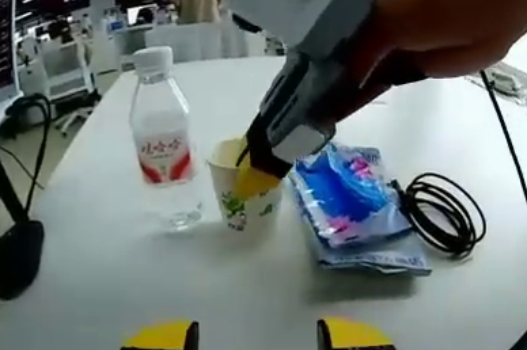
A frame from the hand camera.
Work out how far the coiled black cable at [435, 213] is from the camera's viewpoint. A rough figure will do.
304mm.
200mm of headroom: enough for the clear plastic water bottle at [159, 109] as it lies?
Yes.
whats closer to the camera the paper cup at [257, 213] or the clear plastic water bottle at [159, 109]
The clear plastic water bottle.
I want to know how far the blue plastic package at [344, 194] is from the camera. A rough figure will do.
290mm.
